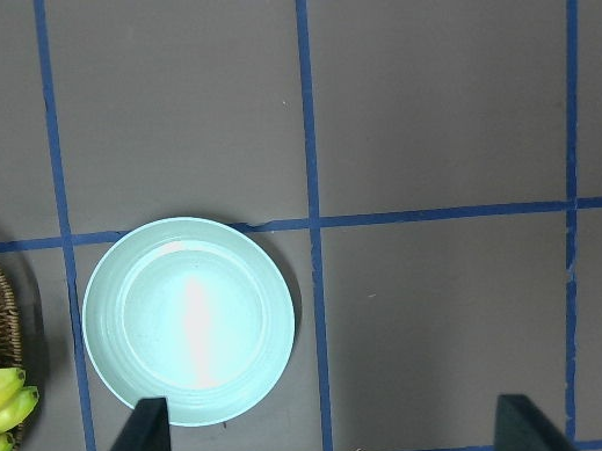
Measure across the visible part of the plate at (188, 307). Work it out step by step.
Actual span ≈ 19.7 cm
Edge pixels: (89, 283), (288, 358)
Span in the image = √((288 - 89)² + (358 - 283)²) = 213 px
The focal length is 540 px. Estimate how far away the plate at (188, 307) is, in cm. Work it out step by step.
Distance from the camera = focal length · actual span / span in the image = 540 · 19.7 / 213 = 49.9 cm
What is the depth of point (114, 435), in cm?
54.4
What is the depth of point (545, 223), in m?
0.51
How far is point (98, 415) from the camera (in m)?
0.54
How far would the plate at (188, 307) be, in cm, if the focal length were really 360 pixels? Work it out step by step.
Distance from the camera = focal length · actual span / span in the image = 360 · 19.7 / 213 = 33.3 cm
